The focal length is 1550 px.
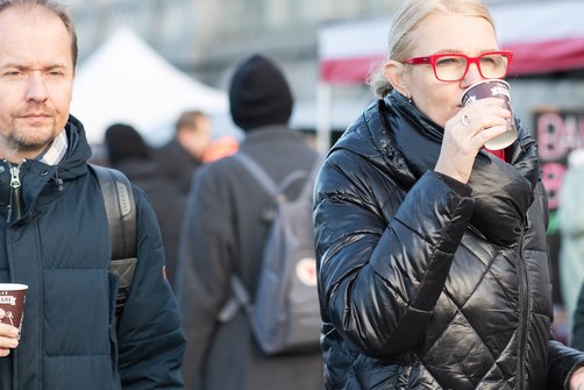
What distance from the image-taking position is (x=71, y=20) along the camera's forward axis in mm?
3240

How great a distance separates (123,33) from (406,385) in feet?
45.9

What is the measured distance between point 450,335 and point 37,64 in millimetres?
990

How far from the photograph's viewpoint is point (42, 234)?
9.99ft

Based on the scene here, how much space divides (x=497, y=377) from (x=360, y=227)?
1.26 ft

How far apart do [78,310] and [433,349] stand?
0.71 metres

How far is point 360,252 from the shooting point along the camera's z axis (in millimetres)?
2843

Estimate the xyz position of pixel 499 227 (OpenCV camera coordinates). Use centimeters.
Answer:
(38, 6, 285)

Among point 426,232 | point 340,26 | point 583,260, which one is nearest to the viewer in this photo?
point 426,232

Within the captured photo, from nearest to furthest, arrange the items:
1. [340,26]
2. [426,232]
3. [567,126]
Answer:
[426,232] → [567,126] → [340,26]

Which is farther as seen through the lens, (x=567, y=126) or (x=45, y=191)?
(x=567, y=126)

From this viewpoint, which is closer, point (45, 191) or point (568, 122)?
point (45, 191)

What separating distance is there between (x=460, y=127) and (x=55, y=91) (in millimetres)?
876

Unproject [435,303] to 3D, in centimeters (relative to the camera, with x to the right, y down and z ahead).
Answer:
(26, 20, 278)

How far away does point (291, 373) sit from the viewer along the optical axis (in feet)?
17.6

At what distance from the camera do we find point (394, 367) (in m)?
2.88

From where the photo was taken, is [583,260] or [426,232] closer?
[426,232]

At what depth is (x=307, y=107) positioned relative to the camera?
2271cm

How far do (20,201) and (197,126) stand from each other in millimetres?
7642

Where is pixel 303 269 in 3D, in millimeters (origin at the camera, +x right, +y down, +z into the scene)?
(38, 256, 5328)

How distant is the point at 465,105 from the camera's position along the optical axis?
2765mm

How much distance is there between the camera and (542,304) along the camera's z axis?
2.97m

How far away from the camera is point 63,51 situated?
3.16 meters
